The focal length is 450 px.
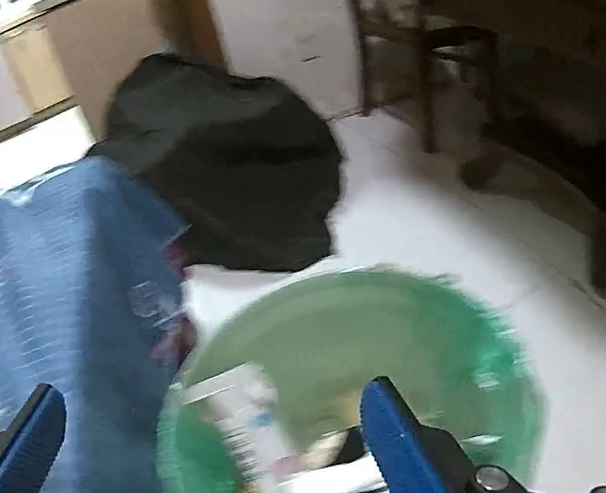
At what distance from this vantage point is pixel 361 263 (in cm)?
112.2

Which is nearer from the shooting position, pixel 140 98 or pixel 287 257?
pixel 287 257

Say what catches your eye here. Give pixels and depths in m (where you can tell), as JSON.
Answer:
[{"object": "collected trash", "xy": [284, 472], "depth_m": 0.301}, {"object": "blue checked cloth", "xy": [61, 305], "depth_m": 0.338}, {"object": "green-lined trash bin", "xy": [358, 427]}]

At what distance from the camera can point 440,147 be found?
1.511 meters

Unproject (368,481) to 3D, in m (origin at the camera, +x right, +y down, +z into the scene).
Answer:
(0.052, 0.163, 0.287)

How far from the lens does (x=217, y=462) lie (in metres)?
0.313

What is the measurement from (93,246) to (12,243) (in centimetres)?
10.0

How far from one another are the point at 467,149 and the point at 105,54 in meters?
1.381

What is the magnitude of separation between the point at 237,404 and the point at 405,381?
0.513 feet

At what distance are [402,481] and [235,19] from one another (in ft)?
5.237

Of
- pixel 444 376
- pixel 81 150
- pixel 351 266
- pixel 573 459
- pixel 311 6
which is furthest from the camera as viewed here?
pixel 81 150

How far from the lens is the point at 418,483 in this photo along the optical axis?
0.084 meters

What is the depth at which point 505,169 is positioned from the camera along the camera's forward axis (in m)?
1.347

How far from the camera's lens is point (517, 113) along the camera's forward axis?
1617mm

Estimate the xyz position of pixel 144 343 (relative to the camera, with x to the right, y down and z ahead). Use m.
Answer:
(-0.182, 0.113, 0.493)

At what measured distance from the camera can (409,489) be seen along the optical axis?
8.8 centimetres

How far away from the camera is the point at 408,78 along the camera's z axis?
1.829m

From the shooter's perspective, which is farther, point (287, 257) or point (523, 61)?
point (523, 61)
